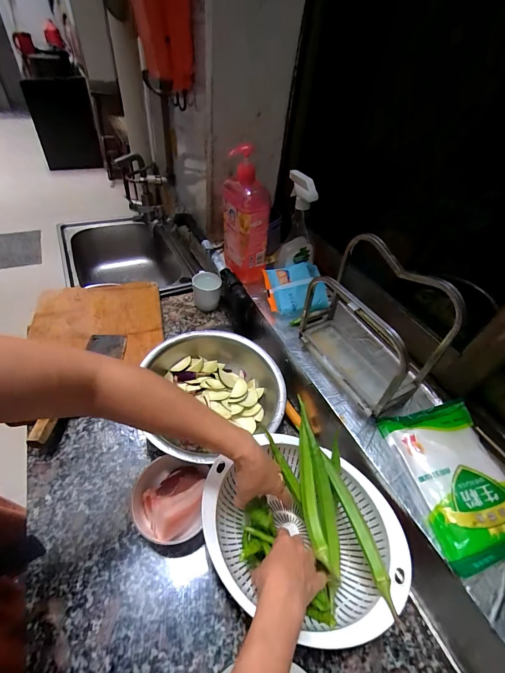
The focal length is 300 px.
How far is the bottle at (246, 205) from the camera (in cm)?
67.3
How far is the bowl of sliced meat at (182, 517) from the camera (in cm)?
47.1
